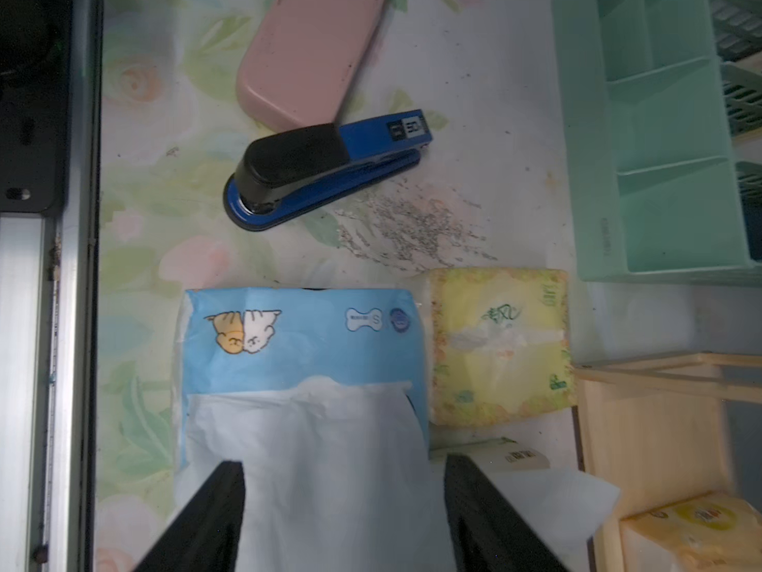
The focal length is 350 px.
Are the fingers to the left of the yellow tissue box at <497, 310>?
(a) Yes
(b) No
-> a
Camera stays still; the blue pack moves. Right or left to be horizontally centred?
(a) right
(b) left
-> a
